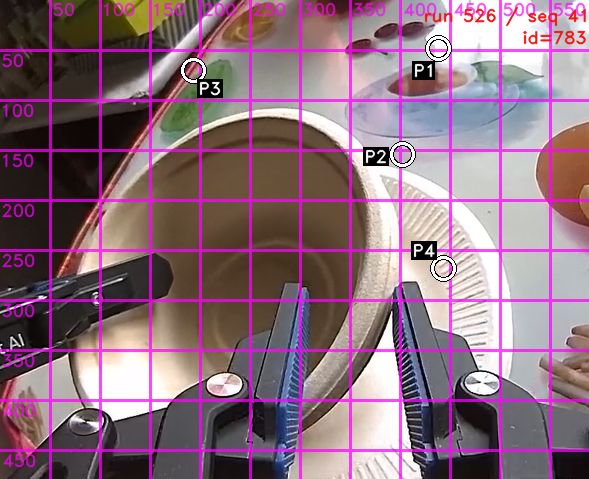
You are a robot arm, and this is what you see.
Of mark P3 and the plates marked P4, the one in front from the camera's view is the plates marked P4.
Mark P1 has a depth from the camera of 27.4 cm.
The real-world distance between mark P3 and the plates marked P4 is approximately 36.7 cm.
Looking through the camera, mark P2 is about 24.1 cm away.
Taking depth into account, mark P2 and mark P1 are 9.4 cm apart.
